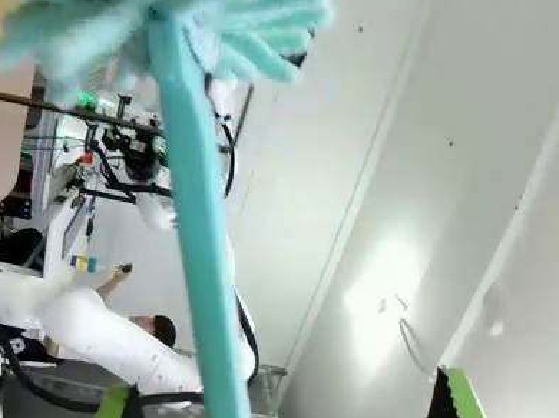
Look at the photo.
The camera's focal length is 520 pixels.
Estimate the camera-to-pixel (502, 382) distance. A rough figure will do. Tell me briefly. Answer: It's roughly 195 cm from the lens.
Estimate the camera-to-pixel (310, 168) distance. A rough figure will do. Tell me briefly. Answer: It's roughly 390 cm from the lens.
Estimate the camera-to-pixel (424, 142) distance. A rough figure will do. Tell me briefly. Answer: It's roughly 318 cm from the lens.
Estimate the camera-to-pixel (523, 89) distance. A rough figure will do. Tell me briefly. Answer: It's roughly 227 cm from the lens.
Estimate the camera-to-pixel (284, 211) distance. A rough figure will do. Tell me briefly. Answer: It's roughly 400 cm from the lens.
